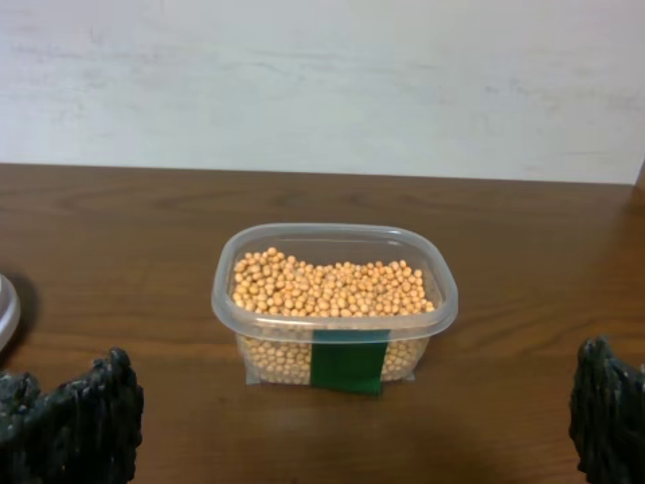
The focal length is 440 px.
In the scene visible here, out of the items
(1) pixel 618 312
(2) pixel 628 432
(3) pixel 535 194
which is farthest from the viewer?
(3) pixel 535 194

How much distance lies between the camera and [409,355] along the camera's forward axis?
0.280 meters

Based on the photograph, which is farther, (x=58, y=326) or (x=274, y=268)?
(x=58, y=326)

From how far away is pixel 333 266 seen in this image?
1.102ft

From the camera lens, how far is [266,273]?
1.007ft

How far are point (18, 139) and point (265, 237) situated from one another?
0.435 m

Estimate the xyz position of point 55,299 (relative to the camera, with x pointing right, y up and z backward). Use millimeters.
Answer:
(-220, -47, -371)

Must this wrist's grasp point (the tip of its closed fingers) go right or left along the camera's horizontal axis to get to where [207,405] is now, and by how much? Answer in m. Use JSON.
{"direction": "left", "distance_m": 0.079}

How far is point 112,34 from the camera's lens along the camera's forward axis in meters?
0.516

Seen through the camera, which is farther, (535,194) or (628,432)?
(535,194)

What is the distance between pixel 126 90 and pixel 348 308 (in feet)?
1.432

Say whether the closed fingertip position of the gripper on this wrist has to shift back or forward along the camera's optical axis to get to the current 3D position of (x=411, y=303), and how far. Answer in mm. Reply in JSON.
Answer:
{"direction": "forward", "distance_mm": 199}

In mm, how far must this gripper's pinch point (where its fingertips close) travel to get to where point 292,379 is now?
208

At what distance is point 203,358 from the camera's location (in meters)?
0.321

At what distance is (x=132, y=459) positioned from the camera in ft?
0.315

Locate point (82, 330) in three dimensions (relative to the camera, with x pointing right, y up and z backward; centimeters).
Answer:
(-18.3, -6.7, -34.2)

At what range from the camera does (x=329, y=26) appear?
1.725 feet

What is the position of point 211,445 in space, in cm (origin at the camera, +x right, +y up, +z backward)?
(-6.6, -12.2, -26.4)

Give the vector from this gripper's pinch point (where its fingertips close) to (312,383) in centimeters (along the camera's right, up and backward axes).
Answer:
(-1.2, -6.2, -20.2)

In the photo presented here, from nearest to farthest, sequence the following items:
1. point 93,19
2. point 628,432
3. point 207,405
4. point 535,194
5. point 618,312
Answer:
point 628,432 < point 207,405 < point 618,312 < point 93,19 < point 535,194

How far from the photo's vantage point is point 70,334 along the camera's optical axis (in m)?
0.338

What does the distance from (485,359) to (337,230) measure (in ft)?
0.496

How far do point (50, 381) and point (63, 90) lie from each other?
1.284 feet

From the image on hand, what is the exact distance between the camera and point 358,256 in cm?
34.8

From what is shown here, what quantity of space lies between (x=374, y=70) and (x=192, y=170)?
277mm

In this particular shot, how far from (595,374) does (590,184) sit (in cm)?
68.2

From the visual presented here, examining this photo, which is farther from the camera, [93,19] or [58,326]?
[93,19]
